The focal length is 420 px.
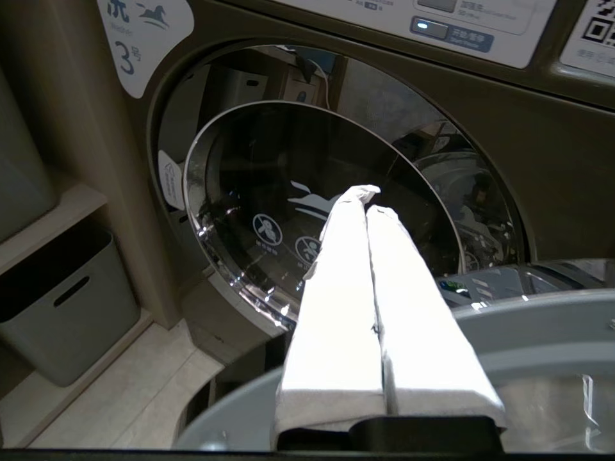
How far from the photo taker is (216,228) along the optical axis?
0.600 metres

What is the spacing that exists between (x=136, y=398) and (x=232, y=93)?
2.758 feet

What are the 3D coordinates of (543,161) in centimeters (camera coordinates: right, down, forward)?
(19.1, -5.6, 32.8)

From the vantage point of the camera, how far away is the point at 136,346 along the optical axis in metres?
1.075

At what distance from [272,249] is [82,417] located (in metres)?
0.707

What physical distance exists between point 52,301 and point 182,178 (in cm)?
43.4

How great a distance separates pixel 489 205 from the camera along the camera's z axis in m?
0.384

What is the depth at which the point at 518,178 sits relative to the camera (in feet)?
1.149

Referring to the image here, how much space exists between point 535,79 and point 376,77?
0.120m

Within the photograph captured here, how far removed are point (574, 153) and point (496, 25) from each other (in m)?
0.119

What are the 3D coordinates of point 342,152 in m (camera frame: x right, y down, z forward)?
(0.035, -0.079, 0.423)

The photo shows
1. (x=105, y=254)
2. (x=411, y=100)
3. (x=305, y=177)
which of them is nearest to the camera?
(x=411, y=100)

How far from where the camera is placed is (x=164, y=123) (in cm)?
50.0

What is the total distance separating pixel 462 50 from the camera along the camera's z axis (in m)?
0.294

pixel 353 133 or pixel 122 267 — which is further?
pixel 122 267

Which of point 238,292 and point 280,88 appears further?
point 238,292

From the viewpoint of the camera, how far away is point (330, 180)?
45.9cm

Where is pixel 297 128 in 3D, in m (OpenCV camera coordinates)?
(-0.010, -0.104, 0.426)

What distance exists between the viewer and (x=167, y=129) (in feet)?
1.652

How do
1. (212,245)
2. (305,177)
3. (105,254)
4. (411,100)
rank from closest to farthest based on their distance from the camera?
(411,100) < (305,177) < (212,245) < (105,254)

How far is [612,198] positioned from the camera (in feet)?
1.077

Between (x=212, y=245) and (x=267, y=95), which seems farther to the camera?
(x=212, y=245)

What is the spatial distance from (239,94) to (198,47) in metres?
0.056
